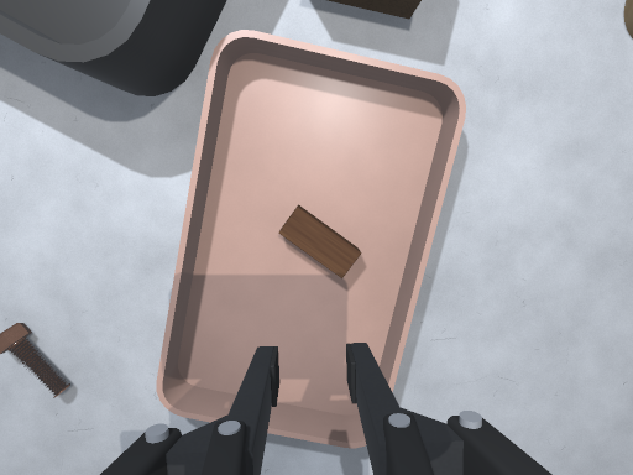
3D distance between the block at (320, 241) and the bolt at (30, 356)	0.196 m
the block at (320, 241) z distance from camera	0.240 m
Distance (pixel (16, 223), the tray at (343, 172))	0.206 m
